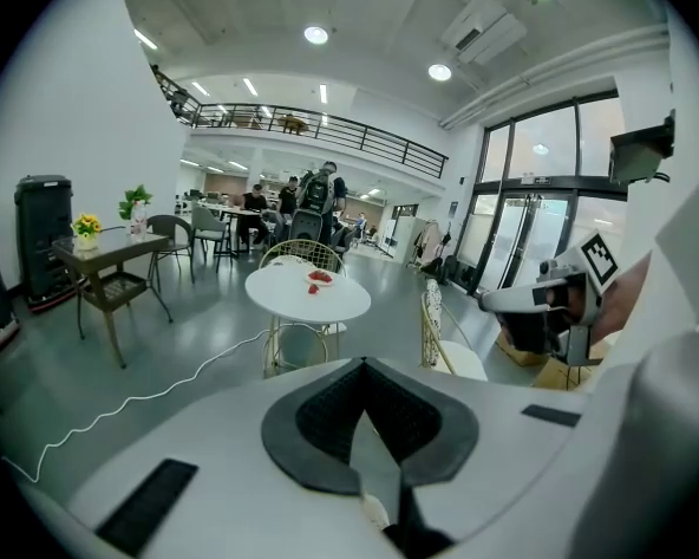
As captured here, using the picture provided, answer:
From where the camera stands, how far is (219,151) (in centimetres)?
390.2

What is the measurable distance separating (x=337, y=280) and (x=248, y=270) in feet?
7.138

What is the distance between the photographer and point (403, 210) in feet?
19.981

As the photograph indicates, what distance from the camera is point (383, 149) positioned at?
431.0 centimetres

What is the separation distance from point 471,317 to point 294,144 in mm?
5640

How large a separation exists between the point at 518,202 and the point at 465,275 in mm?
2113

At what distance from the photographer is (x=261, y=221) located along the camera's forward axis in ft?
10.782

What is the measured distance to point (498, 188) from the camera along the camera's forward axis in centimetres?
307.0

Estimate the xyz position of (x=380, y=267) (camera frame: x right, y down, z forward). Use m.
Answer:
(0.782, -0.295, 4.403)

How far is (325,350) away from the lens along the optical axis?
1.302 meters

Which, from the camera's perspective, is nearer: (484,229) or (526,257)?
(526,257)

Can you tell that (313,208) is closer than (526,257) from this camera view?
Yes

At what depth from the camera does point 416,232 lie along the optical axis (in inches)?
197.05

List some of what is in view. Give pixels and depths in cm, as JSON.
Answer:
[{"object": "table", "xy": [289, 301], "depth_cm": 57.6}]

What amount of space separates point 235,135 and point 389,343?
19.744 feet

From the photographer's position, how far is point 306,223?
164.1 centimetres

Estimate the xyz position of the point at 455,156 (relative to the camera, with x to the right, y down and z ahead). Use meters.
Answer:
(3.158, -3.725, 4.208)

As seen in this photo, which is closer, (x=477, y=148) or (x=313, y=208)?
(x=313, y=208)
